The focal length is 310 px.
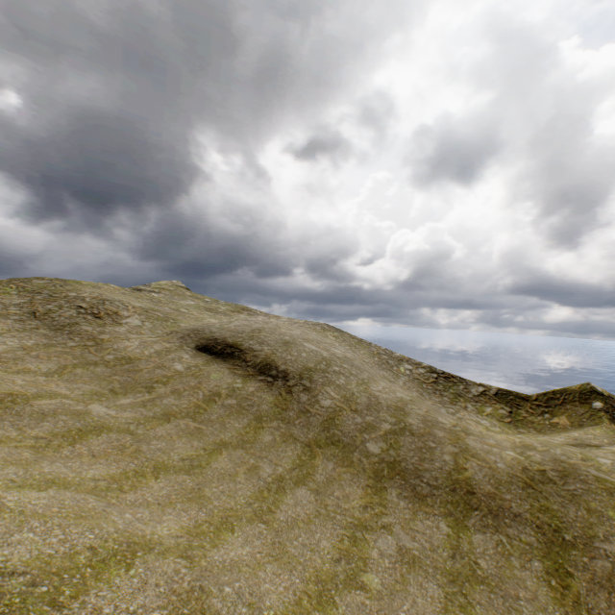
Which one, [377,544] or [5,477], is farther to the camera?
[377,544]

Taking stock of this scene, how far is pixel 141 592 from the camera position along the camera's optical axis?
5.22 meters

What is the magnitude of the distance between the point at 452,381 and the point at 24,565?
127ft

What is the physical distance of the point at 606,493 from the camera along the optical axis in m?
13.0

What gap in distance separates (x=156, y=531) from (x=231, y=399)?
9.82 meters

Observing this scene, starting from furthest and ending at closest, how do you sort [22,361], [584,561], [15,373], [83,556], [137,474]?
[22,361] > [15,373] > [584,561] > [137,474] > [83,556]

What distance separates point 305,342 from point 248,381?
25.0ft

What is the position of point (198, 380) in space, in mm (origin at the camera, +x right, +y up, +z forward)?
(-6412, -4265, 18078)

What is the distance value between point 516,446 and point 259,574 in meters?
15.5

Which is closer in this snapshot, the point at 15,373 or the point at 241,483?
the point at 241,483

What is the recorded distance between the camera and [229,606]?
5.75 m

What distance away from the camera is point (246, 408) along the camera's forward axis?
16.3 metres

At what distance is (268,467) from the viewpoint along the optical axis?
12.4m

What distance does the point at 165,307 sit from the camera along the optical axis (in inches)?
1341

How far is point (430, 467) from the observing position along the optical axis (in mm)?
13984

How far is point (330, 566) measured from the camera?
8328mm

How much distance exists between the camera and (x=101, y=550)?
570cm

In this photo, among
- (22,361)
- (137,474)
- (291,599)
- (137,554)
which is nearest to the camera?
(137,554)

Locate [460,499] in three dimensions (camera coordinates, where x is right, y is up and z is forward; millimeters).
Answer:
(6203, -7759, 12445)

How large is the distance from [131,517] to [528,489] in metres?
15.0

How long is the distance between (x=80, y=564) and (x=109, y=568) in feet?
1.53

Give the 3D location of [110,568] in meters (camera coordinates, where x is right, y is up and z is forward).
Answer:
(-3.46, -4.59, 5.41)

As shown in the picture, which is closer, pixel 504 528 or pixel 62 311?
pixel 504 528
